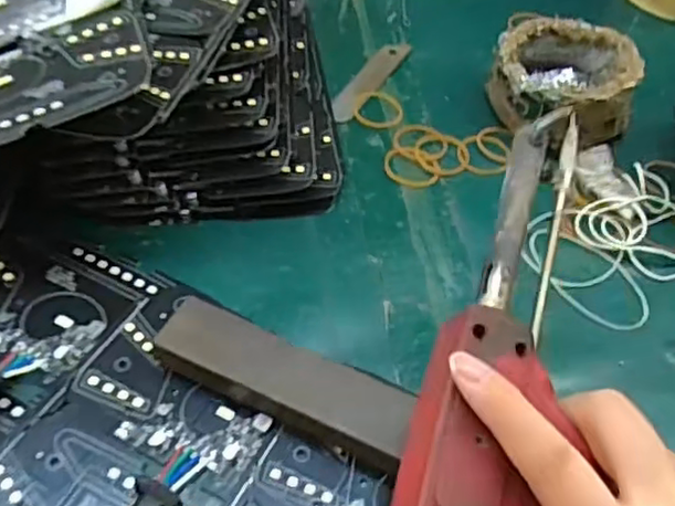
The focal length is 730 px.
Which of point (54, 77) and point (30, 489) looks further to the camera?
point (54, 77)

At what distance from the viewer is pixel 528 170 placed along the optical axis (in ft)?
0.923

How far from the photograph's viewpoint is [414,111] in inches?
17.91

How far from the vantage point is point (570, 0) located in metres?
0.586

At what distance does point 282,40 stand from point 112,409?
21.5 centimetres

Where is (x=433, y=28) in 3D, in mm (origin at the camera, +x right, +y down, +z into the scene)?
(69, -162, 526)

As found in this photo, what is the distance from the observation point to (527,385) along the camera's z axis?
0.792 ft

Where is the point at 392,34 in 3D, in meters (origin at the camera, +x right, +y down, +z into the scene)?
(0.038, -0.152, 0.507)

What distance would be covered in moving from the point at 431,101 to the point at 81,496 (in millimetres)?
307

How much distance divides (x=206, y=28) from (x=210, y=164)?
0.069 m

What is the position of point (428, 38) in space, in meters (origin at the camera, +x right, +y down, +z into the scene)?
(0.064, -0.152, 0.516)

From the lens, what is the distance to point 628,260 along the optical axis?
0.381 metres

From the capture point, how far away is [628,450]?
22.9 cm

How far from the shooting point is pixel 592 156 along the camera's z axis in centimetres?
41.9

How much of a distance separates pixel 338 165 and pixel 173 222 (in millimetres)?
94

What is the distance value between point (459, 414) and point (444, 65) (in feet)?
1.048

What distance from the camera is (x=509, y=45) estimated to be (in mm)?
442

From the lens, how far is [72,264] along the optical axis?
35.8 centimetres

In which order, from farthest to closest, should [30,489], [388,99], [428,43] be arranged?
[428,43] > [388,99] > [30,489]

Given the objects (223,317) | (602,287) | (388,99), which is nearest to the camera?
(223,317)

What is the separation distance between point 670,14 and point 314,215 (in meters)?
0.339

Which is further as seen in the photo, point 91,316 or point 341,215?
point 341,215

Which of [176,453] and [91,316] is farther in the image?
[91,316]
